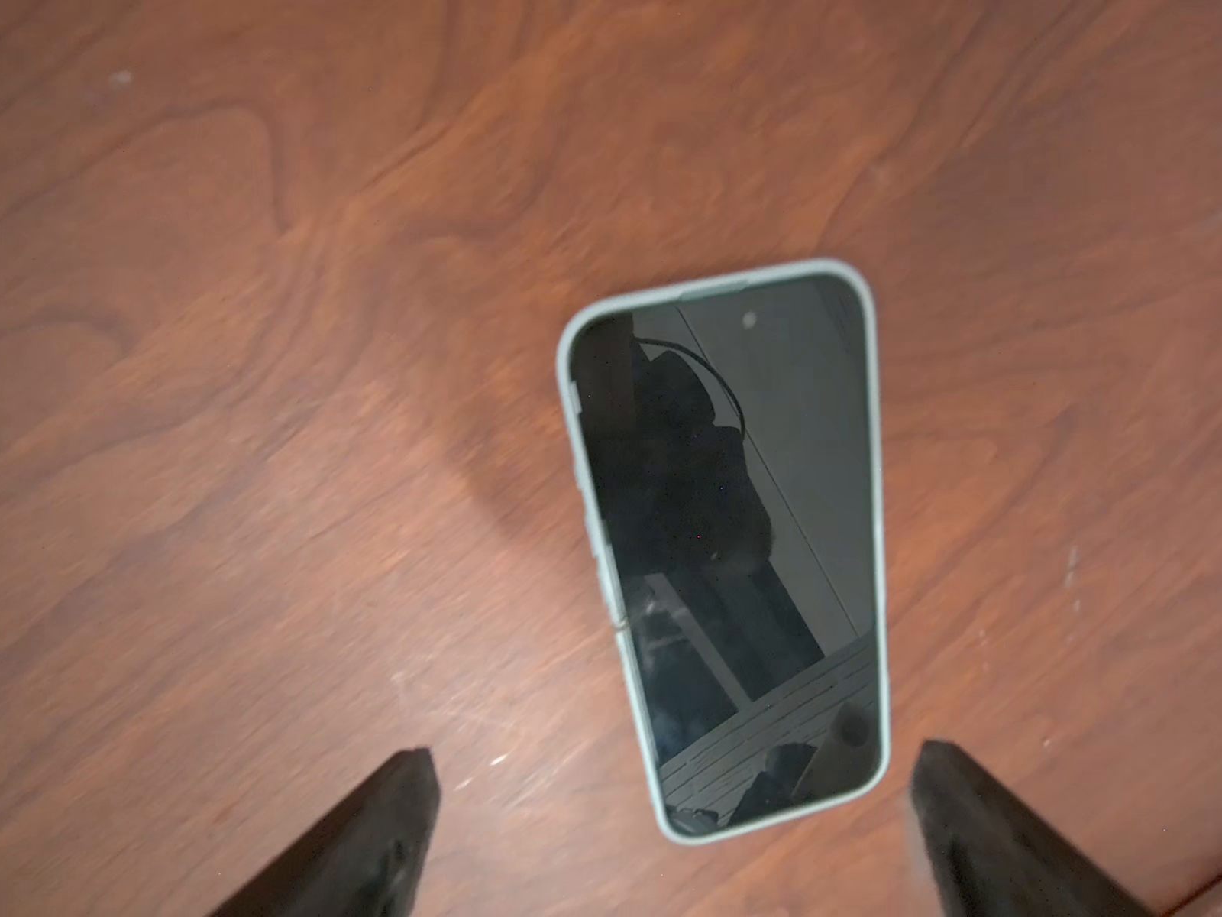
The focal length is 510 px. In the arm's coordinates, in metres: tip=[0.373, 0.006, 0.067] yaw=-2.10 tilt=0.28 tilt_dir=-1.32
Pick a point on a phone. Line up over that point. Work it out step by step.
Phone: at (725, 548)
Where the gripper would land: (648, 623)
Error right in the picture ≈ 0.021 m
Error up in the picture ≈ 0.018 m
Picture right, in the arm's axes = (cos(yaw), sin(yaw)) = (cos(-2.10), sin(-2.10)) = (-0.505, -0.863)
Picture up, in the arm's axes = (-sin(yaw), cos(yaw)) = (0.863, -0.505)
Move = error right × picture right + error up × picture up = 0.021 × (-0.505, -0.863) + 0.018 × (0.863, -0.505) = (0.005, -0.027) m
Target = tip + move = (0.373, 0.006) + (0.005, -0.027) = (0.378, -0.021) m
Length of the move = √(0.005² + (-0.027)²) = 0.027 m
Lined up before the move (within 0.02 m)? 0.027 ≥ 0.02, so no
